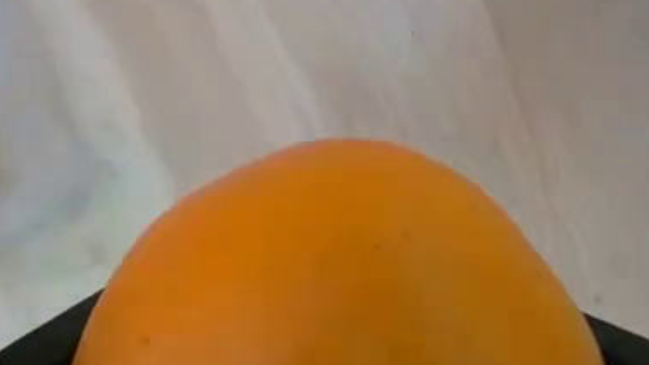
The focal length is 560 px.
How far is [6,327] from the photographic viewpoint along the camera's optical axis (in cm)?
27.5

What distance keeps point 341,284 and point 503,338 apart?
0.019 metres

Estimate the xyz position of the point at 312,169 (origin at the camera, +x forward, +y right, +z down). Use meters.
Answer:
(0.072, -0.002, -0.002)

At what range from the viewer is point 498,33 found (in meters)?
0.197

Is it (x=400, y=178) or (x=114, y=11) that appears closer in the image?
(x=400, y=178)

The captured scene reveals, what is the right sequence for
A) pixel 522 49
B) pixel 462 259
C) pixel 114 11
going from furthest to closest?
pixel 114 11 → pixel 522 49 → pixel 462 259

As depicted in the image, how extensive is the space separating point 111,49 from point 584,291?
0.207m

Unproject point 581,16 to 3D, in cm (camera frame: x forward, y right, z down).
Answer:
(19.1, 8.2, -5.3)

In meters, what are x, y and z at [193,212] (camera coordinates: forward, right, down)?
(0.071, -0.017, 0.004)

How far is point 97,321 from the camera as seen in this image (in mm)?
69

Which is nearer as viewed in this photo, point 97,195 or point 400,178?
point 400,178

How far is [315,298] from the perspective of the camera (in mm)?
61

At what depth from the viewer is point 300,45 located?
0.212 metres

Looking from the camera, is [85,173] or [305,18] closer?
[305,18]

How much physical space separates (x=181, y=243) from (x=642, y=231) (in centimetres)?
18.4

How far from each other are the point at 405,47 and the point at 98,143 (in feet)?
0.446

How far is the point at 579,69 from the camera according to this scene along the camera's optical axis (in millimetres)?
195

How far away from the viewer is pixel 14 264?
26.4 centimetres

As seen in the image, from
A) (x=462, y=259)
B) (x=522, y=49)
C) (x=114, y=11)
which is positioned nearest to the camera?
(x=462, y=259)

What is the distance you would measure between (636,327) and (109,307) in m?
0.201

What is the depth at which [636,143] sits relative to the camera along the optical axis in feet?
0.643

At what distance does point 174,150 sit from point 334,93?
0.237 feet

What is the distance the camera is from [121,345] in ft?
0.207
